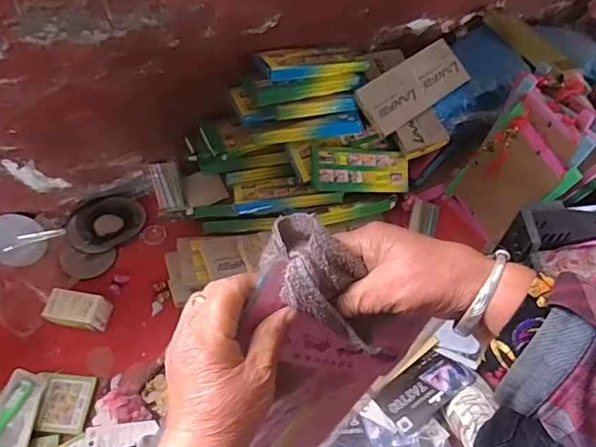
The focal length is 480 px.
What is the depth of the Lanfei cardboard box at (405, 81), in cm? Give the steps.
Edges: (366, 117), (457, 57)
Physical span ≈ 19.2 cm
Span in pixels = sqrt((457 - 366)^2 + (117 - 57)^2) = 109 px
Depth = focal length * physical span / span in pixels = 480 * 19.2 / 109 = 84.6 cm
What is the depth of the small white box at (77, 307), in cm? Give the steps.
Edges: (44, 304), (111, 315)
Physical span ≈ 11.3 cm
Span in pixels = sqrt((111 - 44)^2 + (315 - 304)^2) = 68 px
Depth = focal length * physical span / span in pixels = 480 * 11.3 / 68 = 79.8 cm
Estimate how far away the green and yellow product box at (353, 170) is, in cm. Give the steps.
Edges: (312, 168), (408, 172)
Physical span ≈ 16.7 cm
Span in pixels = sqrt((408 - 312)^2 + (172 - 168)^2) = 96 px
Depth = focal length * physical span / span in pixels = 480 * 16.7 / 96 = 83.5 cm
